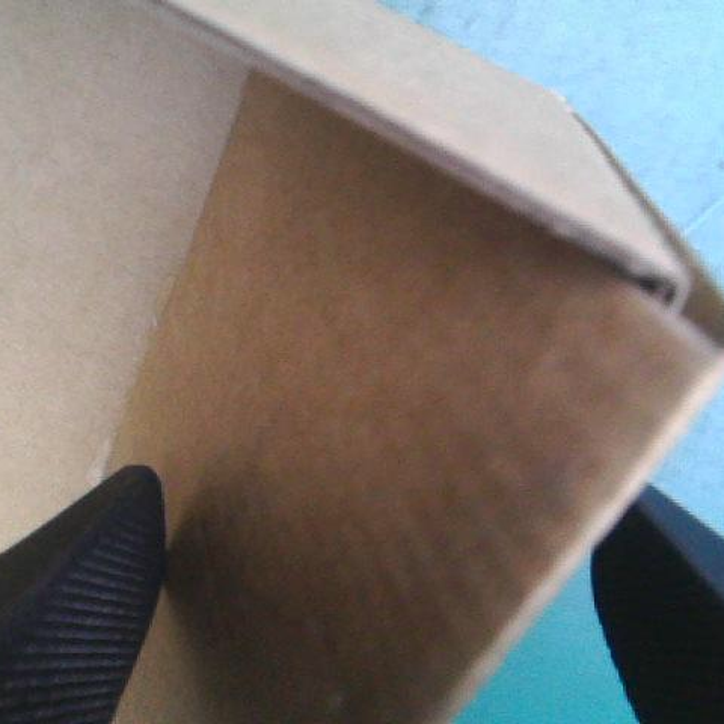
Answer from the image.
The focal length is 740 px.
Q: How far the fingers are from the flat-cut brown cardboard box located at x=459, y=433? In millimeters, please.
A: 47
